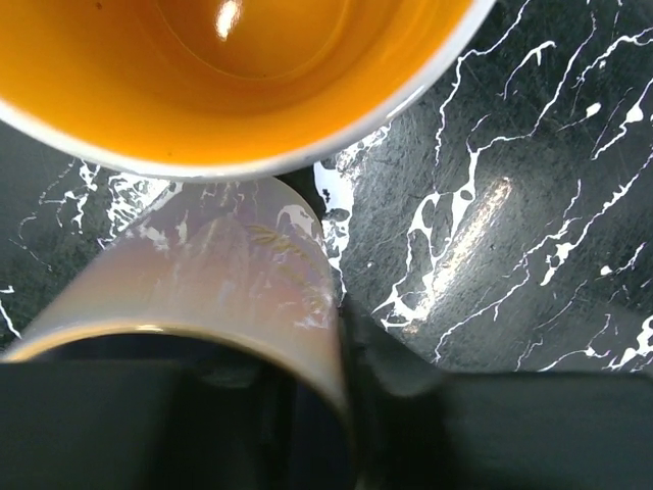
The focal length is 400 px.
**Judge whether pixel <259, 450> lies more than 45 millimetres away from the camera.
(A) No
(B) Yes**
(B)

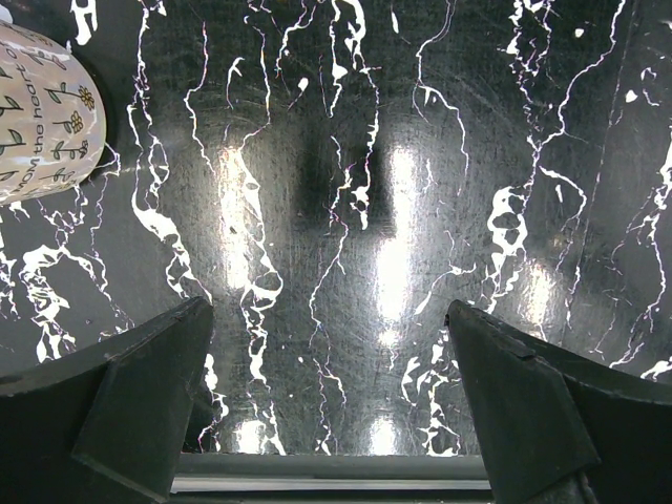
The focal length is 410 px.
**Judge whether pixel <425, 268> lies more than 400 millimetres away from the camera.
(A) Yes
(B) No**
(B)

